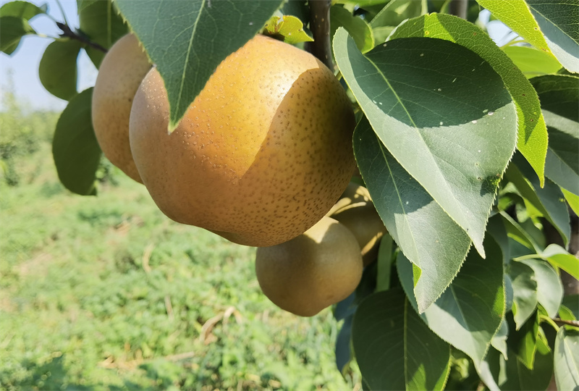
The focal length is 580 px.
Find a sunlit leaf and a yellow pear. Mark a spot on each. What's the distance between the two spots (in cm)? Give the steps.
Sunlit leaf: pixel (436, 118), depth ≈ 23.3 cm
Yellow pear: pixel (247, 146), depth ≈ 23.7 cm
Gap in the image plane ≈ 7.7 cm
Depth gap = 23.7 − 23.3 = 0.4 cm
Distance = √(gap in the image plane² + depth gap²) = √(7.7² + 0.4²) = 7.7 cm
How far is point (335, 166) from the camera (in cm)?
26.2
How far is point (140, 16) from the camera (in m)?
0.189
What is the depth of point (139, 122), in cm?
24.8
